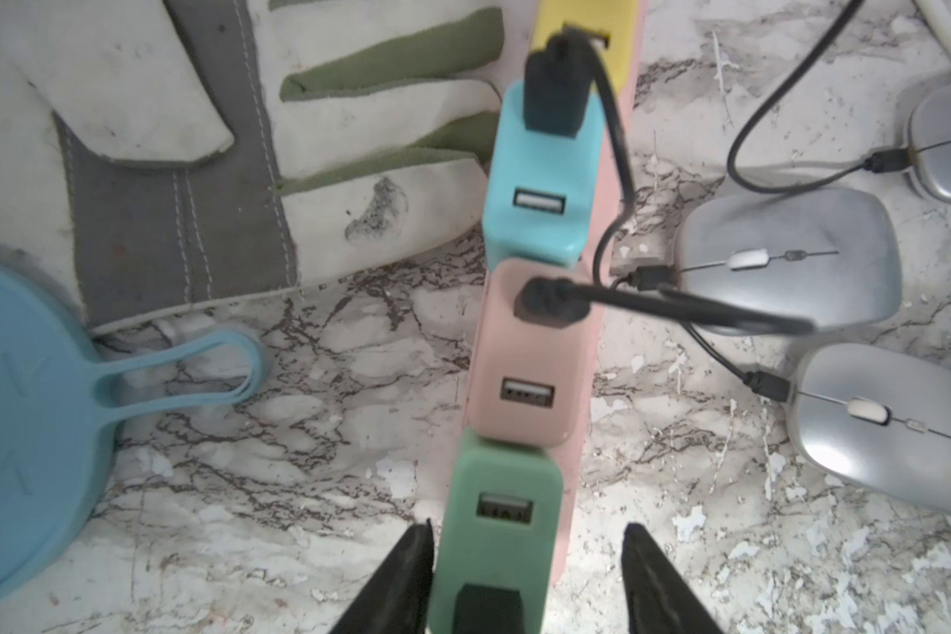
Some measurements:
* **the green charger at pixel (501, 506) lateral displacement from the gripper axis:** Left by 0.004 metres
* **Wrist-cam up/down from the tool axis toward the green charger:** Up
